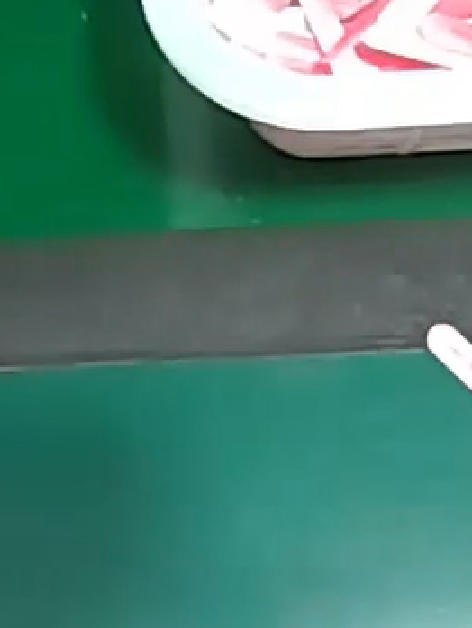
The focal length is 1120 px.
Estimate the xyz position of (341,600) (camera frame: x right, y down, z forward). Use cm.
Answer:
(3.0, 8.3, 31.8)

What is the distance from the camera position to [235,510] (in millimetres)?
323

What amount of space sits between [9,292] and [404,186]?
13.1 cm

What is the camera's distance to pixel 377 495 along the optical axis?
0.328m

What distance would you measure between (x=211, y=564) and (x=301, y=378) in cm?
6.1

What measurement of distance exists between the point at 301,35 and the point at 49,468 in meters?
0.145

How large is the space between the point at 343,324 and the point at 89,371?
7.9cm

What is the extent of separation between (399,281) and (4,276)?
123 mm

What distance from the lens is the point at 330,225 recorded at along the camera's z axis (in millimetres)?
359

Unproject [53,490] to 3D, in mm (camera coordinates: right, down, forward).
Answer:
(-53, 51, 323)

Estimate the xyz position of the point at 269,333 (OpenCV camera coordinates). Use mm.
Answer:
(10, 6, 342)

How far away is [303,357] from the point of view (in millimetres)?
337

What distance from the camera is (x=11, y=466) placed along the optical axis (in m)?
0.323

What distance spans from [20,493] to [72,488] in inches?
0.59

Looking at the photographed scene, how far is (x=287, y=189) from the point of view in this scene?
1.194 feet

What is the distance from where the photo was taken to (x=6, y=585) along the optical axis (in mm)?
317

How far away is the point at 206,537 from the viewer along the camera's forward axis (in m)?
0.321

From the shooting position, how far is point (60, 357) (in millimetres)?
335
